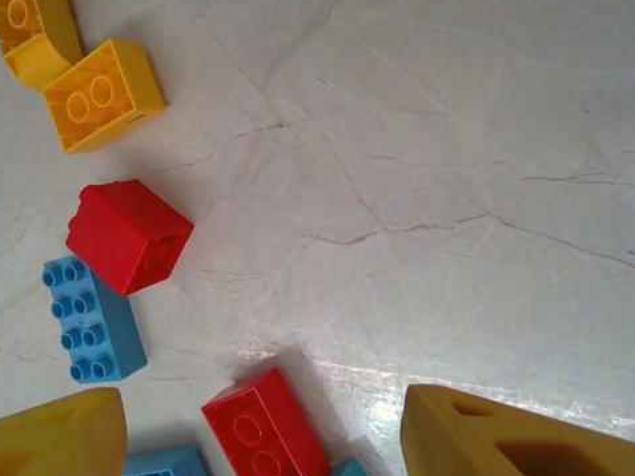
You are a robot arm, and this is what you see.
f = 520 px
Along the image's vertical axis, the blue brick @ 93,319 is displaced from the red brick @ 133,234 in this direction: down.
Compared with the jaws, the blue brick @ 93,319 is further to the left in the image.
Side of the gripper the red brick @ 133,234 is on (as seen in the image): left
